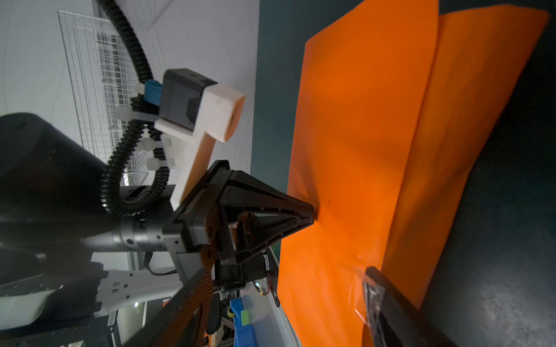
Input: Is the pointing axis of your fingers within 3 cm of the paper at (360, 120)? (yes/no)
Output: No.
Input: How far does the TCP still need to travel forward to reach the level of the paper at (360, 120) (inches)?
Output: 2.8 in.
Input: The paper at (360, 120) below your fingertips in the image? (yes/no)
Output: No.
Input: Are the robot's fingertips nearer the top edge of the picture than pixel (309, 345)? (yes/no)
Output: Yes.
